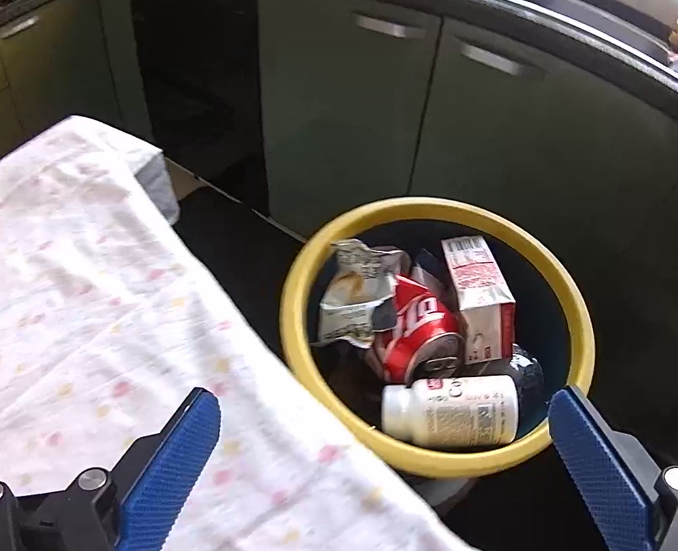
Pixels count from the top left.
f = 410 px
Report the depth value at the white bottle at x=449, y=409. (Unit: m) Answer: about 0.229 metres
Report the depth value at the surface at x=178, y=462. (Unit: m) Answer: about 0.088 metres
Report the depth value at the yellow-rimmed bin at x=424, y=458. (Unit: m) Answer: about 0.211 metres
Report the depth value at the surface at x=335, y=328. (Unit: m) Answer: about 0.283 metres
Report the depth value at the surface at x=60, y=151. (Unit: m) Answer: about 0.288 metres
